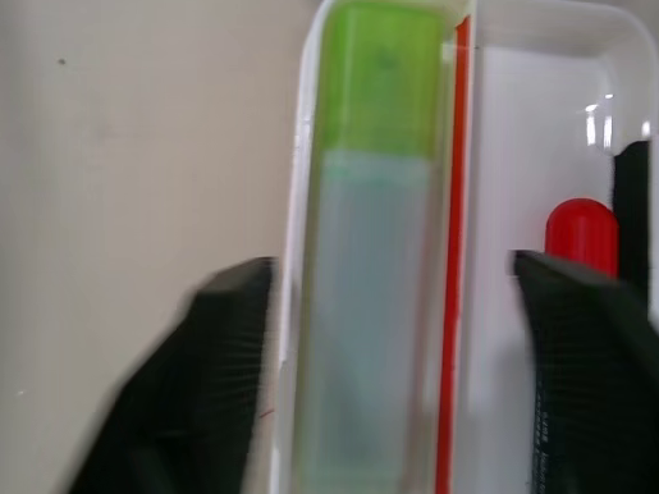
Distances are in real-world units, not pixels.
<question>How far is the point at [596, 242] located from the point at [177, 225]? A rough figure will do.</question>
<answer>Looks like 0.10m.</answer>
<question>What's the distance from my viewpoint to the point at [164, 179]? A rough figure will do.</question>
<answer>Its depth is about 0.12m.</answer>
<question>Tell me the distance between the camera and the point at [177, 225]. A rough figure will do.</question>
<answer>0.12m, roughly.</answer>
<question>Say the depth of the point at [596, 242]. A rough figure will do.</question>
<answer>Depth: 0.12m.</answer>
<question>Give the depth of the point at [361, 461] relative to the camera. A rough figure will do.</question>
<answer>0.12m from the camera.</answer>
